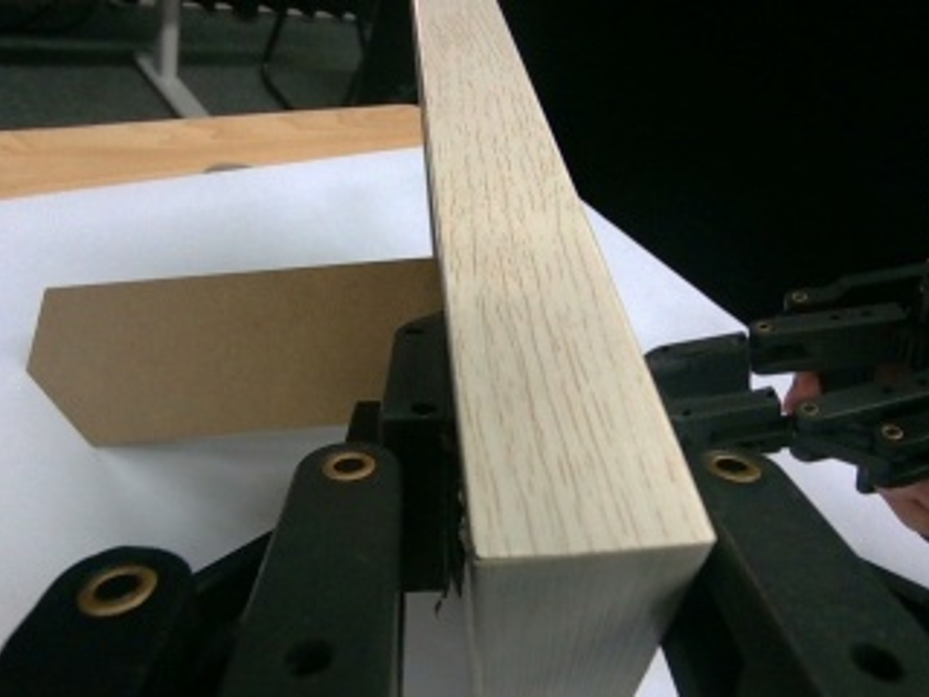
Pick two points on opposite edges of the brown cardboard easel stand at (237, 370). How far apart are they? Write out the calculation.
Actual span: about 6.2 cm
Edge pixels: (229, 273), (243, 432)
Span in pixels = sqrt((243 - 229)^2 + (432 - 273)^2) = 160 px
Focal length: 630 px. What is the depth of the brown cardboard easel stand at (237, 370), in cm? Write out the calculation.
Depth = focal length * actual span / span in pixels = 630 * 6.2 / 160 = 24.4 cm
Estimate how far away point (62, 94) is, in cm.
155.1
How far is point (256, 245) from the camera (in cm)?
36.3
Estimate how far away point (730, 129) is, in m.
0.742
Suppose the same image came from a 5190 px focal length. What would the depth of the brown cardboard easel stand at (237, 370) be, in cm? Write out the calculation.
Depth = focal length * actual span / span in pixels = 5190 * 6.2 / 160 = 201.1 cm
